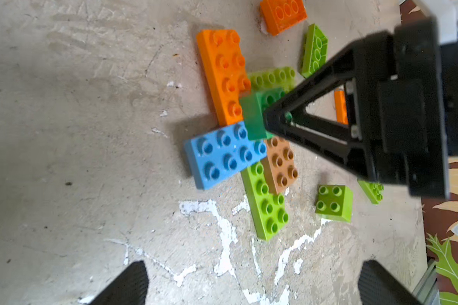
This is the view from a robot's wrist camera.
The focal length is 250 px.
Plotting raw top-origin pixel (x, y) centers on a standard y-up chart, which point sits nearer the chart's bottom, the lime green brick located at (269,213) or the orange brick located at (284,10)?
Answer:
the orange brick
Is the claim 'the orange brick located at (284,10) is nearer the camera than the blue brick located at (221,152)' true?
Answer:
no
